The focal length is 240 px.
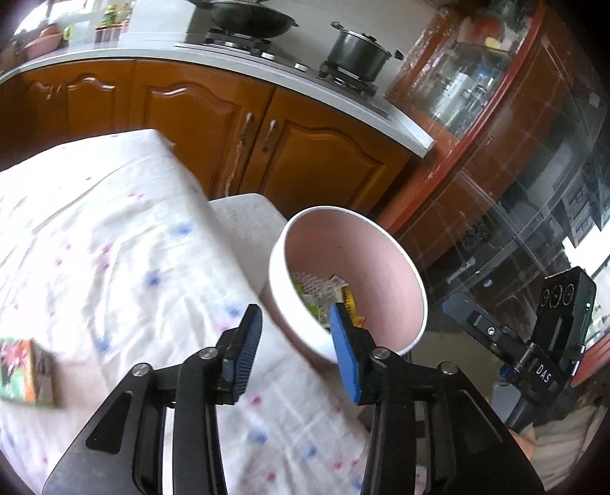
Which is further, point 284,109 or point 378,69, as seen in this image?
point 378,69

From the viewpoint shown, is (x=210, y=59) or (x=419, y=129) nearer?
(x=210, y=59)

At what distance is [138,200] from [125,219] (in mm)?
28

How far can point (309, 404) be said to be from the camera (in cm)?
15.9

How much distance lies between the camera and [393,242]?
1.034 feet

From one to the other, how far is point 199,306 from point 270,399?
0.093m

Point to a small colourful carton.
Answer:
(27, 371)

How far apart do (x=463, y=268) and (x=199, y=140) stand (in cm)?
102.1

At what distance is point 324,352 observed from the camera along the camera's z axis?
19.4 cm

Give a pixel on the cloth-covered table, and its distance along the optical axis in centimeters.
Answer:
[95, 228], 17.1 centimeters

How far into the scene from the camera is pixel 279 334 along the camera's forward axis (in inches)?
7.59

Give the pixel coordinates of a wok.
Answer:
(248,19)

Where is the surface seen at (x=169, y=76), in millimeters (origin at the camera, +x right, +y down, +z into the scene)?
(-349, -491, 457)

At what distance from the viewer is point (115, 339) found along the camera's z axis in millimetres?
130

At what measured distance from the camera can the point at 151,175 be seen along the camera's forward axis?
0.774 ft

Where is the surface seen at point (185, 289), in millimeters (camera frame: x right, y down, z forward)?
(-91, 33, 181)

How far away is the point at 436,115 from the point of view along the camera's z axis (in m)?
0.638

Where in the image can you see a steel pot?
(358, 50)

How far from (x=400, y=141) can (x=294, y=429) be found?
0.685 metres

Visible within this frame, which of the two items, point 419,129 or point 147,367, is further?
point 419,129

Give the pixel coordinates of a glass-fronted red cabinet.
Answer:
(495, 133)

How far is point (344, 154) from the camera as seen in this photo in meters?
0.646
